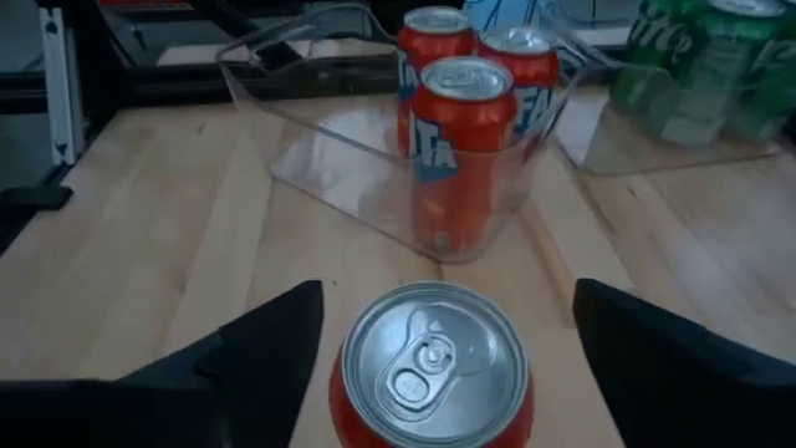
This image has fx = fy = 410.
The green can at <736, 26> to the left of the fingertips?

No

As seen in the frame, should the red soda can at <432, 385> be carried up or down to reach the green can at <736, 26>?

up

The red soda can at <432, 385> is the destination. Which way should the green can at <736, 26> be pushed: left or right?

left

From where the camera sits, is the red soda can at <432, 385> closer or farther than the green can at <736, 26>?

closer

